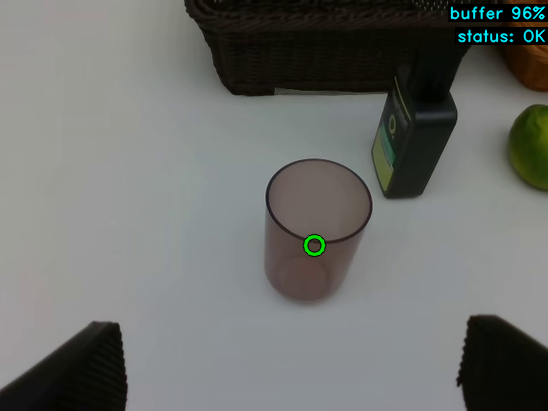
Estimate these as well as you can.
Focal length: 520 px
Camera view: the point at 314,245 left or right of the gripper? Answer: right
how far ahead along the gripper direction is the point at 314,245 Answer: roughly 0.184 m
